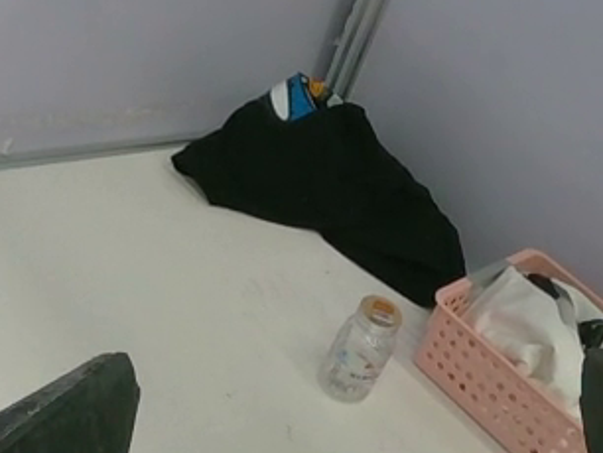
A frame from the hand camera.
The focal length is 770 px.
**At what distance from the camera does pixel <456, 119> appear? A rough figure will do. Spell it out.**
ninety-seven centimetres

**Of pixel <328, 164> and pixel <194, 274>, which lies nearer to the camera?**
pixel <194, 274>

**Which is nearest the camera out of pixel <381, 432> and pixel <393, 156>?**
pixel <381, 432>

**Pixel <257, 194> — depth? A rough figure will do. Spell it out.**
eighty-seven centimetres

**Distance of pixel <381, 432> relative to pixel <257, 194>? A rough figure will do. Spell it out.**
thirty-two centimetres

